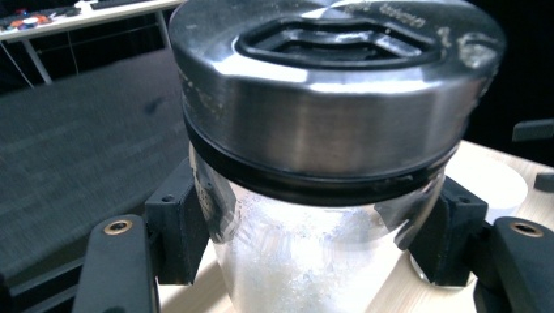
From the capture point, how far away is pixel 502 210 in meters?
0.292

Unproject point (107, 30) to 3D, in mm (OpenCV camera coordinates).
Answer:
(-991, -740, 1646)

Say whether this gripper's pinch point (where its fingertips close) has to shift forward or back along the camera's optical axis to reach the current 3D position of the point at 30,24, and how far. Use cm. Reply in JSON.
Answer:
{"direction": "forward", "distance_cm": 120.7}

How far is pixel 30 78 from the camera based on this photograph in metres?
1.635

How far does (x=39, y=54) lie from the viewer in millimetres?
1563

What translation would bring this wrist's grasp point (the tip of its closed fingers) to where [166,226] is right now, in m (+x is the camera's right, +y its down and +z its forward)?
(-0.038, 0.011, -0.040)

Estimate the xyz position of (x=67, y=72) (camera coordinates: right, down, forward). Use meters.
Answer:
(-1.242, -0.501, 1.664)

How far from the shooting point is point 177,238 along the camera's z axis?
7.5 cm

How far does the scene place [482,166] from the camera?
32.1cm

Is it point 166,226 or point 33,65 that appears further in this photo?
point 33,65

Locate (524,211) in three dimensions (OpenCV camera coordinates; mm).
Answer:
(327, 73, 372)

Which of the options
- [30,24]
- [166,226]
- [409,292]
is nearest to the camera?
[166,226]

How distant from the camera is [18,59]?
1571mm

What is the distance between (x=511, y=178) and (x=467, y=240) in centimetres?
30.0

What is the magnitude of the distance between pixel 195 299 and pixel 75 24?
1.611 m

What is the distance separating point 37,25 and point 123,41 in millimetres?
442

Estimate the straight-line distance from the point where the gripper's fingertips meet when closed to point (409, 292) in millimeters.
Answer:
262

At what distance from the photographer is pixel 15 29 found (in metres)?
1.285

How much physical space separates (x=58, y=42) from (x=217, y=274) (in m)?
1.872

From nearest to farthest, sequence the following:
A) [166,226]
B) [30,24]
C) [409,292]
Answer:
[166,226]
[409,292]
[30,24]

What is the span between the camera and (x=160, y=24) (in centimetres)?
167.3

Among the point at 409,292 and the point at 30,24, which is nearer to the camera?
the point at 409,292

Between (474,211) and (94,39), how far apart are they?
6.718ft

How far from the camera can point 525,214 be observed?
0.368 meters

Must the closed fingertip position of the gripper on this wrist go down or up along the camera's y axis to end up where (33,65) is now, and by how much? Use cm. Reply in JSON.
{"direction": "up", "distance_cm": 52.8}
